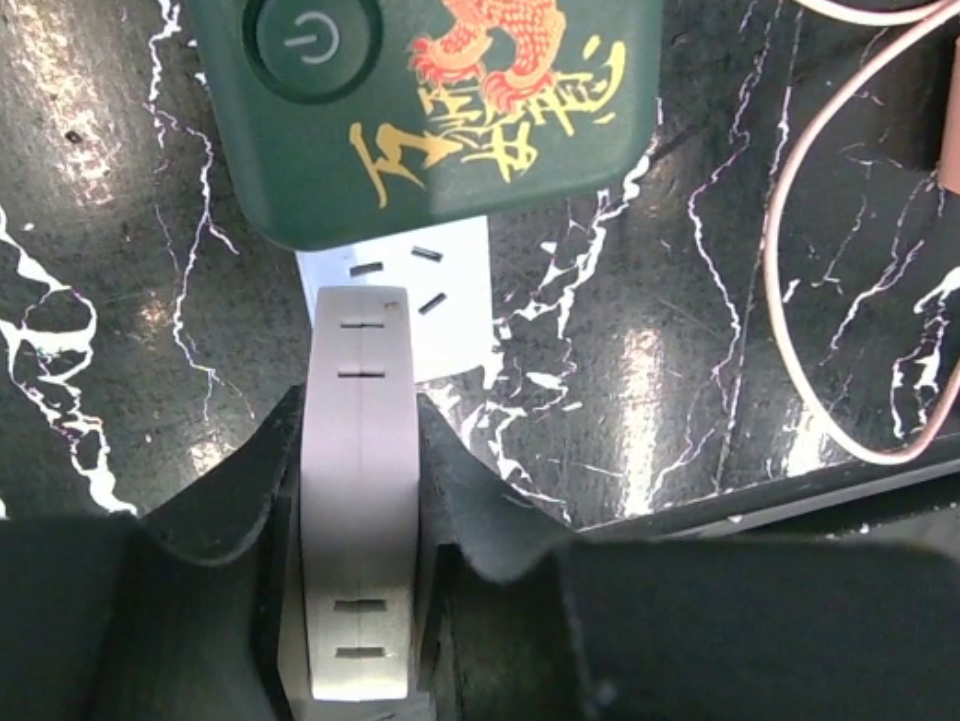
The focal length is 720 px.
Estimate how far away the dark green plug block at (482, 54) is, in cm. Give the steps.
Actual size ~ 5.5 cm
Edges: (201, 54), (656, 54)
Apparent size = 656 - 201 = 455 px
Depth = focal length * actual size / apparent size = 720 * 5.5 / 455 = 8.7 cm
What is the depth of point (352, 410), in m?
0.103
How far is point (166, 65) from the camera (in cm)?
16.0
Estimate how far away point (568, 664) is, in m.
0.045
